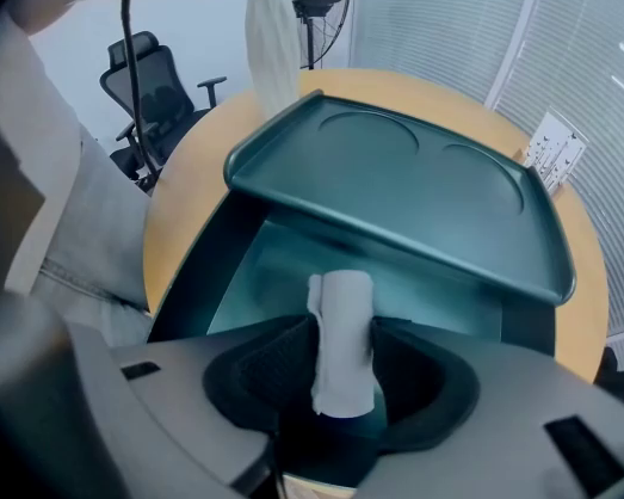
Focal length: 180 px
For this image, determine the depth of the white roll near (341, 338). The depth is 103 millimeters.
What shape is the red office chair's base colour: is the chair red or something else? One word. Black
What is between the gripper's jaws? A rolled-up pale item
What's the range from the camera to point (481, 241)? 79 millimeters, roughly.
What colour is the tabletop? Light wood brown
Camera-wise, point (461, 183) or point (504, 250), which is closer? It's point (504, 250).
